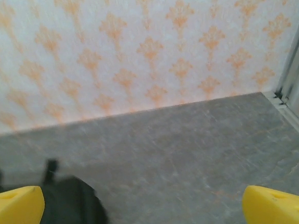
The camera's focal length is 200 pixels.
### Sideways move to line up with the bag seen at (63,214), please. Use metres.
left 0.102

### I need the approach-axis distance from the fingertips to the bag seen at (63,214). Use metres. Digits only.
0.109

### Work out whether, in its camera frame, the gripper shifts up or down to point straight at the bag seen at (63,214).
down

